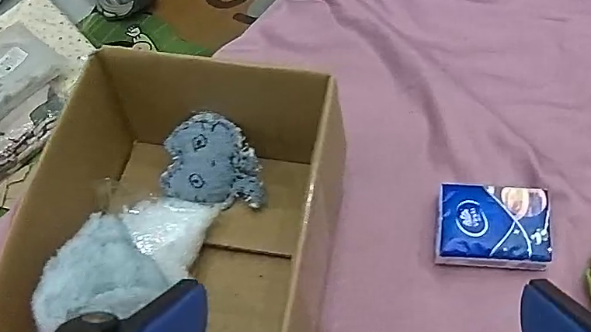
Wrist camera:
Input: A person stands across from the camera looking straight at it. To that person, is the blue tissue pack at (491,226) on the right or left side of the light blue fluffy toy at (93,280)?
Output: Left.
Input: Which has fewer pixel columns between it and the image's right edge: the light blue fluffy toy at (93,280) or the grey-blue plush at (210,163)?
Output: The grey-blue plush.
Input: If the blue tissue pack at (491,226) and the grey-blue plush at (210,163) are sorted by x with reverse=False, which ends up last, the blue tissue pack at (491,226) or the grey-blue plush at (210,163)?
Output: The blue tissue pack.
